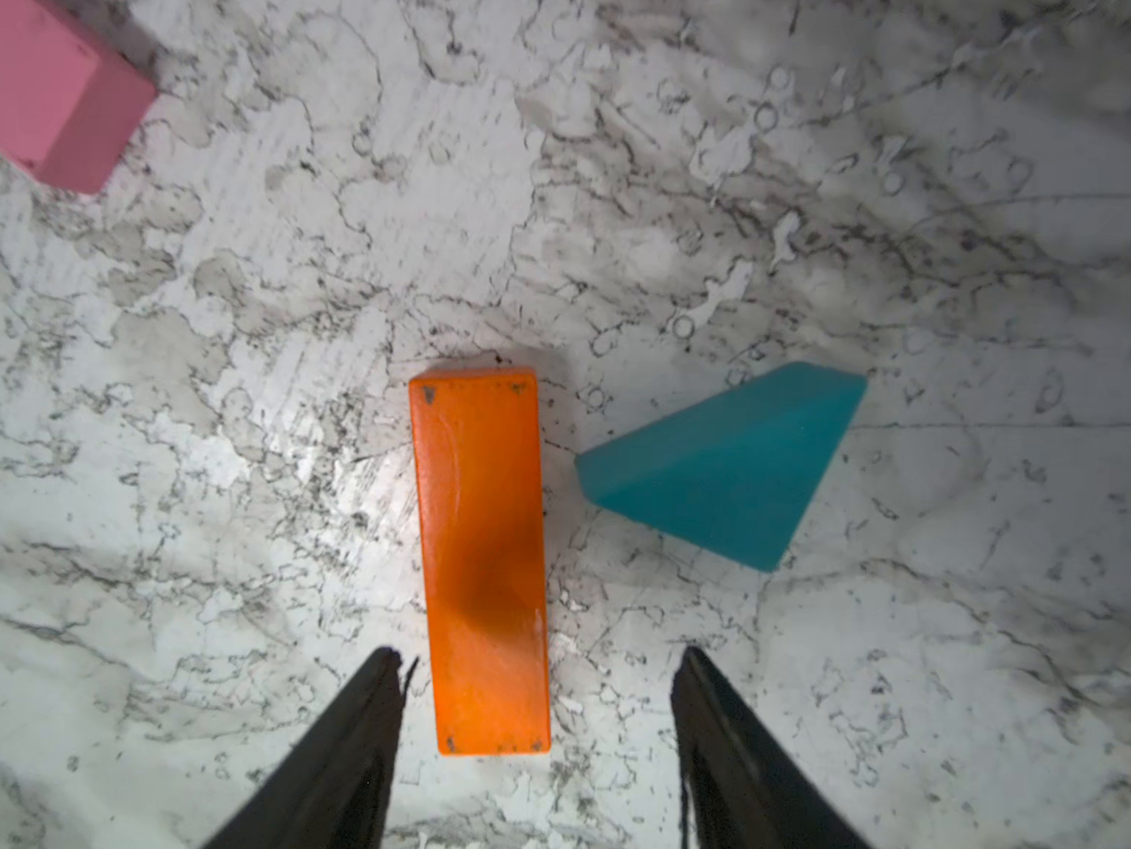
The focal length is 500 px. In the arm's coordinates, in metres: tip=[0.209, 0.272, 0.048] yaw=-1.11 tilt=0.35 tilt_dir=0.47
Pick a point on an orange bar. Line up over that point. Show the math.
Orange bar: at (477, 407)
Where the gripper would land: (547, 626)
Error right in the image ≈ -0.016 m
Error up in the image ≈ 0.049 m
Image right, in the arm's axes = (cos(yaw), sin(yaw)) = (cos(-1.11), sin(-1.11)) = (0.445, -0.896)
Image up, in the arm's axes = (-sin(yaw), cos(yaw)) = (0.896, 0.445)
Move = error right · image right + error up · image up = -0.016 · (0.445, -0.896) + 0.049 · (0.896, 0.445) = (0.037, 0.036) m
New position = tip + move = (0.209, 0.272) + (0.037, 0.036) = (0.246, 0.308) m
Distance to move = √(0.037² + 0.036²) = 0.052 m
Lined up already (within 0.02 m)? 0.052 ≥ 0.02, so no
